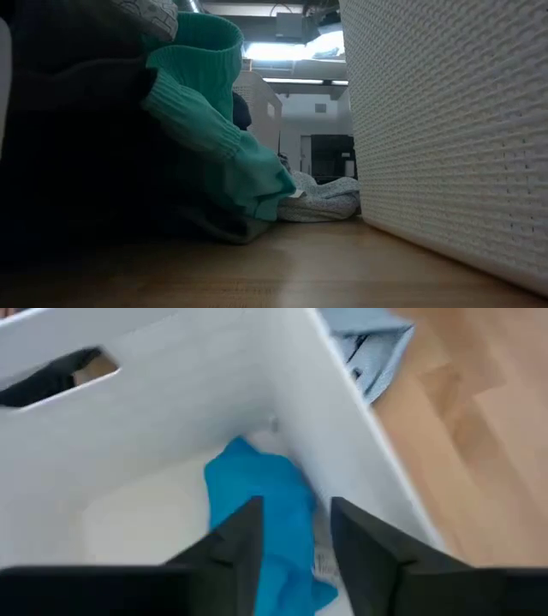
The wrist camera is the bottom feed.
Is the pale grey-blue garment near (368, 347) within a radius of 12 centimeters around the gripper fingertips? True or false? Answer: False.
